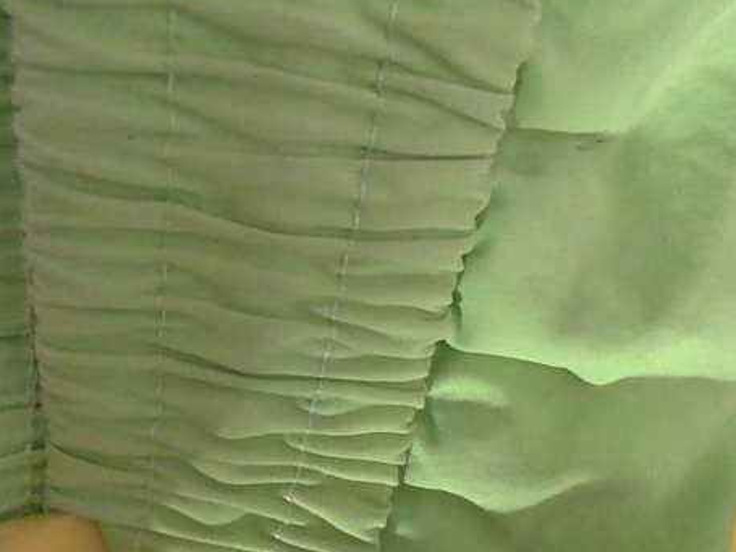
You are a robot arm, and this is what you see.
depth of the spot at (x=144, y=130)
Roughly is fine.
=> I'd say 3 in.
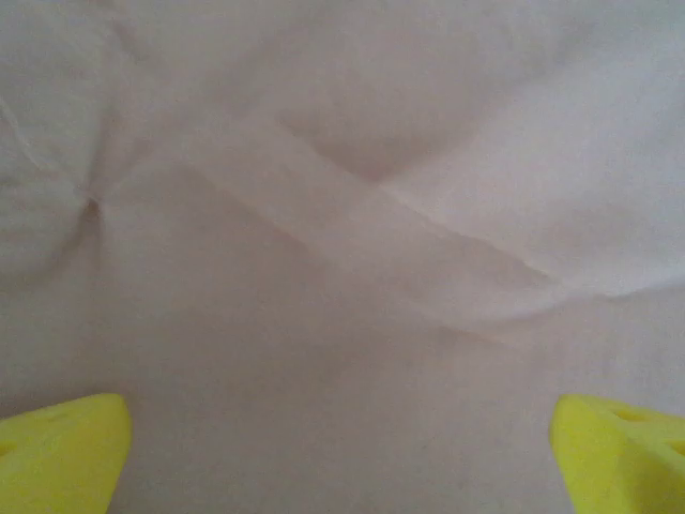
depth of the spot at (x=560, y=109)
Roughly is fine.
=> I'd say 7 in.
